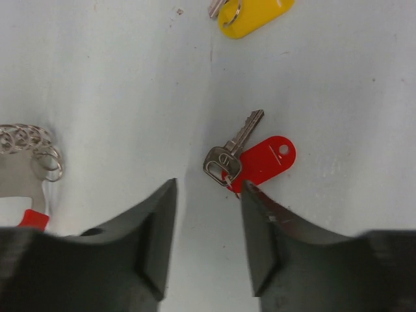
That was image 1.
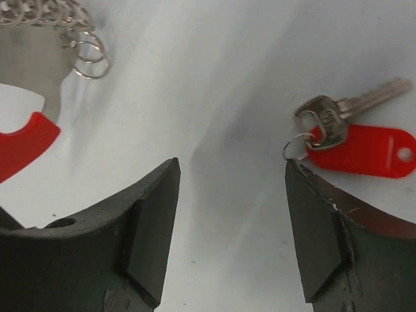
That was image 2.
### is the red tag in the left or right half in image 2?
right

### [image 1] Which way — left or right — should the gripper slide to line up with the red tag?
left

